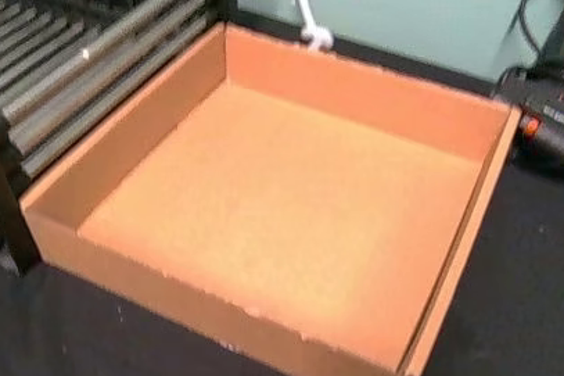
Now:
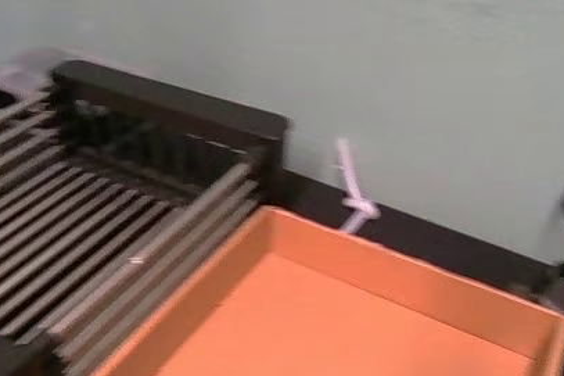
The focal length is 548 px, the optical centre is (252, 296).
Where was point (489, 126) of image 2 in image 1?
out of view
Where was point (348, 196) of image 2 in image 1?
[303, 26]
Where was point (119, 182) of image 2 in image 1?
[68, 16]
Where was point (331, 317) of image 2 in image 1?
[288, 133]
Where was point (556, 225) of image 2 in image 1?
[511, 40]
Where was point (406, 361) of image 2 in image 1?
[362, 167]
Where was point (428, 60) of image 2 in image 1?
out of view
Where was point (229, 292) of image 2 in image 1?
[184, 113]
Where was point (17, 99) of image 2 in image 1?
out of view
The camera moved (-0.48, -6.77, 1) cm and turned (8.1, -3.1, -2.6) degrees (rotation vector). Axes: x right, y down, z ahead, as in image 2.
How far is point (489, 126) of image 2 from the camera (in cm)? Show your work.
Match in image 1: out of view, so can't triangulate
Estimated depth ≈ 37.7 cm
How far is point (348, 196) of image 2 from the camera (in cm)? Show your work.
Match in image 1: (303, 26)
Lens distortion: small
With the camera's turn undone = (303, 26) rotated by (-8.1, 3.1, 2.6) degrees = (339, 118)
Shift in y = 118 - 196 = -78 px
Pixels from centre = 118 - 296 = -178 px
Depth = (focal length * move down - pixels from centre * move ahead) / shift = (548 * (-6.77) - (-178) * 1) / (-78) = (-3709.96 - (-178)) / (-78) = -3531.96 / (-78) = 45.3 cm
